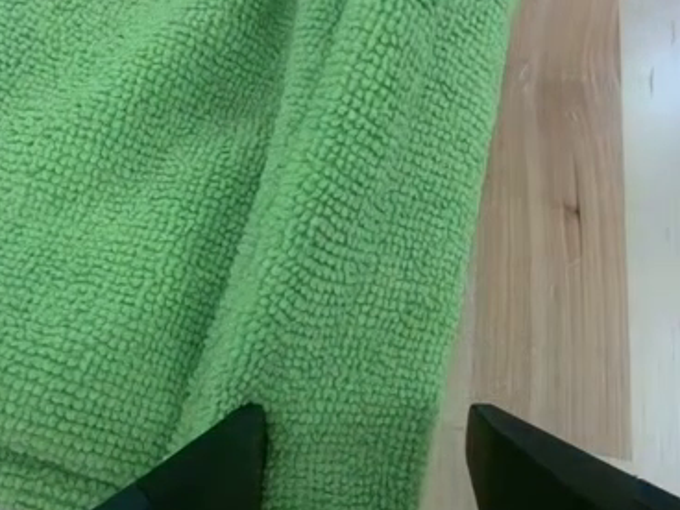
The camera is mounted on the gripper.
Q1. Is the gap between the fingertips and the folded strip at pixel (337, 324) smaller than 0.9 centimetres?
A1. Nope

